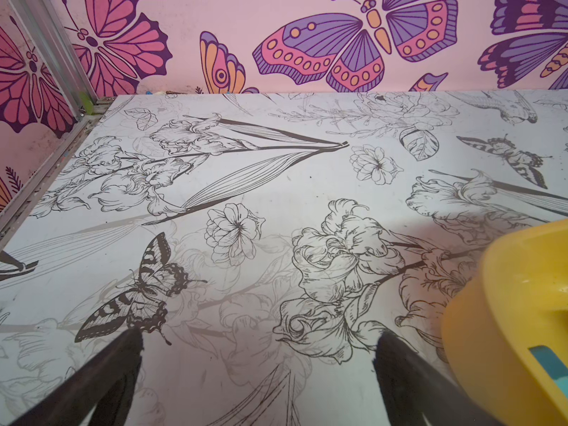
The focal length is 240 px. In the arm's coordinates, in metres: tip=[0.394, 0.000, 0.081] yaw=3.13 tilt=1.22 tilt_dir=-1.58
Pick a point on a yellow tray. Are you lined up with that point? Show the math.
Yellow tray: at (536, 296)
Going straight down, the gripper lands at: (262, 381)
Error right in the image ≈ 0.196 m
Error up in the image ≈ 0.045 m
Image right, in the arm's axes = (cos(yaw), sin(yaw)) = (cos(3.13), sin(3.13)) = (-1.000, 0.012)
Image up, in the arm's axes = (-sin(yaw), cos(yaw)) = (-0.012, -1.000)
Move = error right · image right + error up · image up = 0.196 · (-1.000, 0.012) + 0.045 · (-0.012, -1.000) = (-0.197, -0.043) m
Goal = tip + move = (0.394, 0.000) + (-0.197, -0.043) = (0.197, -0.043) m
Distance to move = √((-0.197)² + (-0.043)²) = 0.202 m
Lined up (within 0.02 m)? 0.202 ≥ 0.02, so no
